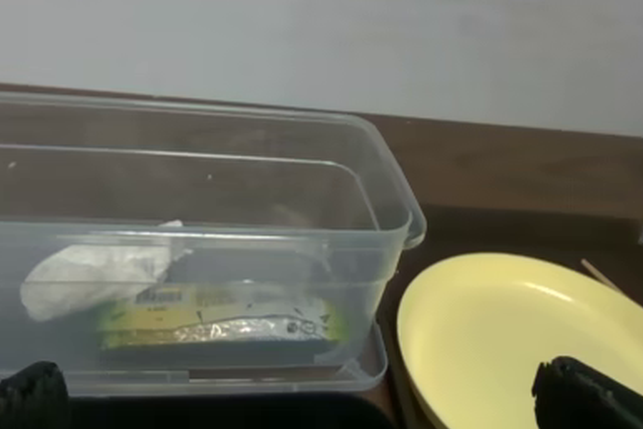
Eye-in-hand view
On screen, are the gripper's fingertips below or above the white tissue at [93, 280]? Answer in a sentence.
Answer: The gripper's fingertips appear below the white tissue at [93, 280] in the photo.
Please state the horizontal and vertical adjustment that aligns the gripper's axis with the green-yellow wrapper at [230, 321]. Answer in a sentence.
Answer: Aligning the claw with the green-yellow wrapper at [230, 321] in the gripper's own frame takes 3.5 cm left and 10.6 cm down.
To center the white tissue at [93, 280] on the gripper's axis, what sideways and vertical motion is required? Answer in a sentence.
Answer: The sideways and vertical offset from the gripper's axis to the white tissue at [93, 280] is 9.4 cm left and 7.0 cm down.
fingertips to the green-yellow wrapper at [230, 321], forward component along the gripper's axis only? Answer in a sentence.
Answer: Measured along the approach axis, the fingertips are short of the green-yellow wrapper at [230, 321] by 15.0 cm.
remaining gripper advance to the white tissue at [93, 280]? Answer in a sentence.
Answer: The fingertips would draw level with the white tissue at [93, 280] after a forward move of 13.4 cm.
